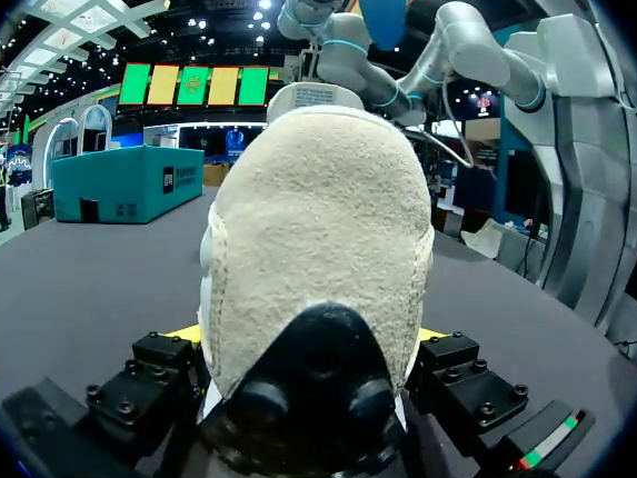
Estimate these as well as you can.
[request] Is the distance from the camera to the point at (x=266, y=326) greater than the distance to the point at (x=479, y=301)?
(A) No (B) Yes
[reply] (A) No
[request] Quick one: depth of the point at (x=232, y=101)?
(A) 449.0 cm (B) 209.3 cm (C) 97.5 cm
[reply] (A) 449.0 cm
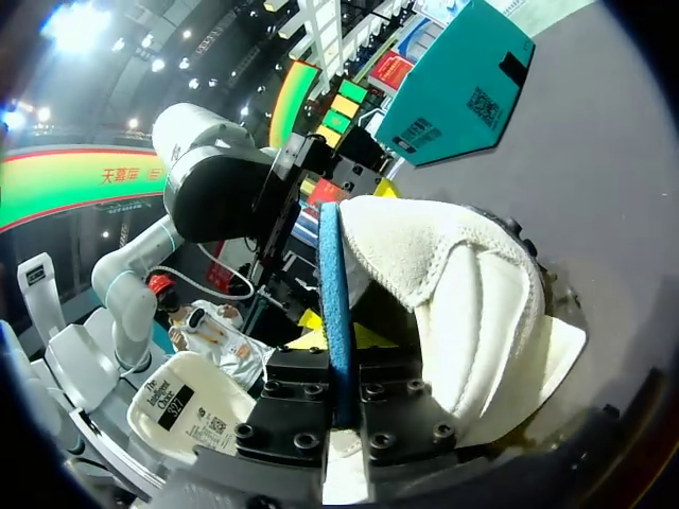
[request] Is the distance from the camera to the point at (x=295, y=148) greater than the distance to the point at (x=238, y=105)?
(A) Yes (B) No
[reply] (B) No
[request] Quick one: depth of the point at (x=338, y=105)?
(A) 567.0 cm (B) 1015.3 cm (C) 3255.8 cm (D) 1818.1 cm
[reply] (A) 567.0 cm
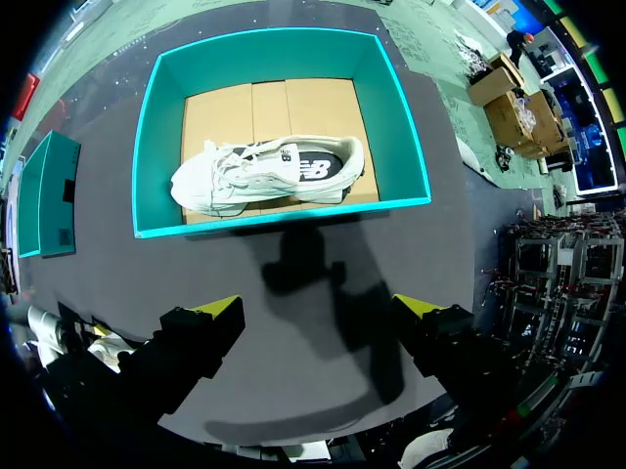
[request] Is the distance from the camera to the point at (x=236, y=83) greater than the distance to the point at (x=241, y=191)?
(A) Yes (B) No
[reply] (A) Yes
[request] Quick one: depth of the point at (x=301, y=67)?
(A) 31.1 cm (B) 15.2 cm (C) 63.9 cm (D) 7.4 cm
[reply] (A) 31.1 cm
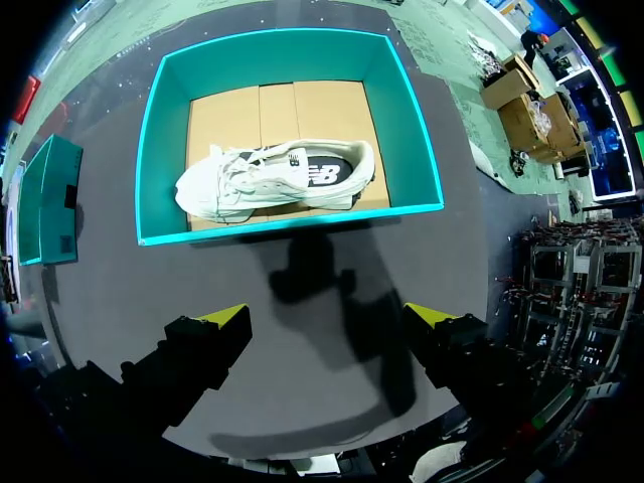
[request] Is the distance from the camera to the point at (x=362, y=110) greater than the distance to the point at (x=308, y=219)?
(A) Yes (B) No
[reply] (A) Yes
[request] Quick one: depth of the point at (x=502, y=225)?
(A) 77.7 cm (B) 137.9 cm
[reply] (B) 137.9 cm
